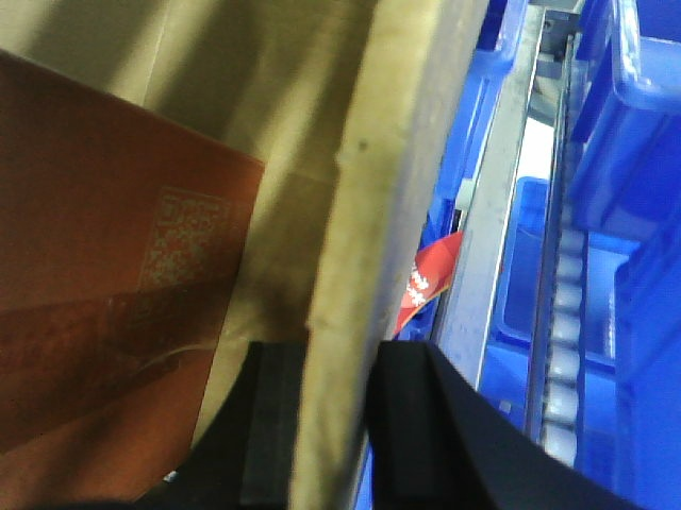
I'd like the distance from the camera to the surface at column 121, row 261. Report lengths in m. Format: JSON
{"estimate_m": 0.177}
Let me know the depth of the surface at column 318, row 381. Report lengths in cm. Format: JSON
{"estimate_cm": 7.4}
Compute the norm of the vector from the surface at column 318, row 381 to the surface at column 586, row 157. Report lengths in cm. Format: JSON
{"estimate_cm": 44.7}
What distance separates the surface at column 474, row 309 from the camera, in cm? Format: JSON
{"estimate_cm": 41.3}
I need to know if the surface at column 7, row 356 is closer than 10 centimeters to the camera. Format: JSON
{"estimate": false}
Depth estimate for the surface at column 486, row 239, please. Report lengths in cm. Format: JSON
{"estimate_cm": 45.8}
